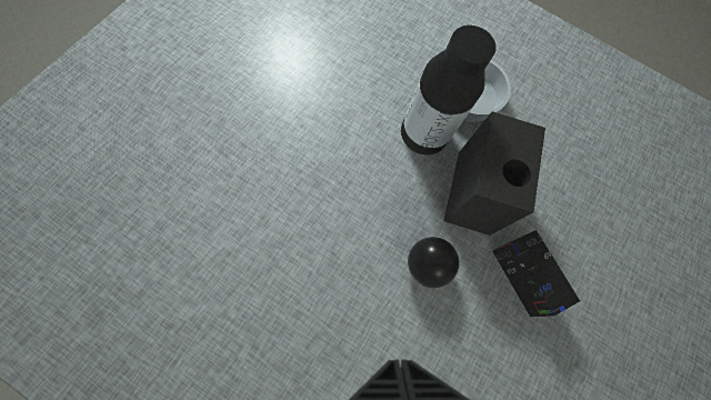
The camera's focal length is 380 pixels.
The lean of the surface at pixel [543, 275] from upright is 90°.
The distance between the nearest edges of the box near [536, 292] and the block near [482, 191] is 12 mm.
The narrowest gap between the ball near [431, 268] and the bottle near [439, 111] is 82 mm.
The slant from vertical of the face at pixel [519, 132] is 90°.
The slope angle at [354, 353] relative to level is 0°.
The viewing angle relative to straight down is 19°.
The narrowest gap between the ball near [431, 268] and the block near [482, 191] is 23 mm.
